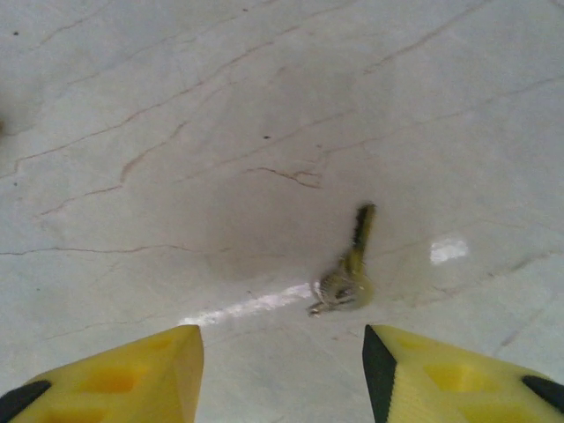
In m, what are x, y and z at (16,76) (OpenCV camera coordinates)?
(-0.073, -0.038, 0.096)

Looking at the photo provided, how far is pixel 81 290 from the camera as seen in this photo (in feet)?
0.387

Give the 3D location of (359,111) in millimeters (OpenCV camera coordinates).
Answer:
(21, -25, 87)

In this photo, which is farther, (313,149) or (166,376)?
(313,149)

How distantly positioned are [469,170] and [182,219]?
0.263 ft

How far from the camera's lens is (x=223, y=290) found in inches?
4.33

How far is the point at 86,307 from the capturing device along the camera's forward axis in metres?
0.120

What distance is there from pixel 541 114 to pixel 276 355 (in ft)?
0.332

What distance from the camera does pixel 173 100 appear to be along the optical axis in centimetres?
9.2

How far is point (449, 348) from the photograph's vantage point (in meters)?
0.075

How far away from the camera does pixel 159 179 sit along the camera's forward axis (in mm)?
101

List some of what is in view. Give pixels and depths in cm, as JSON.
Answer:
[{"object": "key", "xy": [350, 264], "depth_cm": 10.1}, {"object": "worktop", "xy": [176, 106], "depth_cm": 9.3}]

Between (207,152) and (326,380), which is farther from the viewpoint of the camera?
(326,380)

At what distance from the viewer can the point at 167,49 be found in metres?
0.088

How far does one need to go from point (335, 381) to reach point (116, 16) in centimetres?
12.6

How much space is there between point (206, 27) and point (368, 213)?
64 millimetres

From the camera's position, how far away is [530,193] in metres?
0.088

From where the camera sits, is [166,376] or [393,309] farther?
[393,309]
